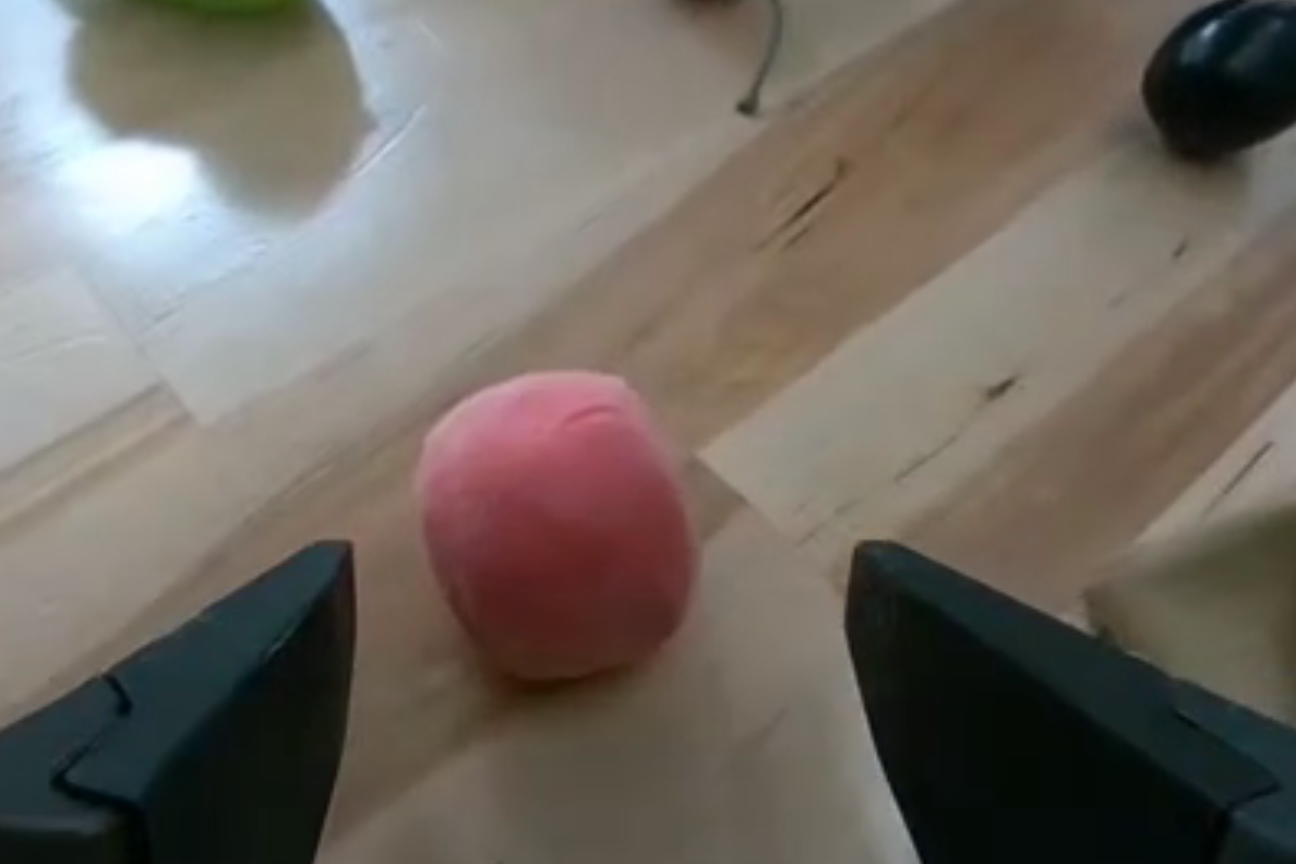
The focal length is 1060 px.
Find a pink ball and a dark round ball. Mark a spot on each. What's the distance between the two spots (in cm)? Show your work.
Pink ball: pixel (554, 512), depth ≈ 10.3 cm
Dark round ball: pixel (1245, 70), depth ≈ 16.1 cm
Offset in the image plane ≈ 12.4 cm
Depth offset = 16.1 - 10.3 = 5.8 cm
Total distance = sqrt(offset in the image plane^2 + depth offset^2) = sqrt(12.4^2 + 5.8^2) = 13.7 cm
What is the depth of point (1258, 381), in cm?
14.6
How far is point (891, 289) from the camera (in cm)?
15.7
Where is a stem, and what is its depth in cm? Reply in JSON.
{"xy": [751, 106], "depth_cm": 18.4}
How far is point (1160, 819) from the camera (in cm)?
6.4
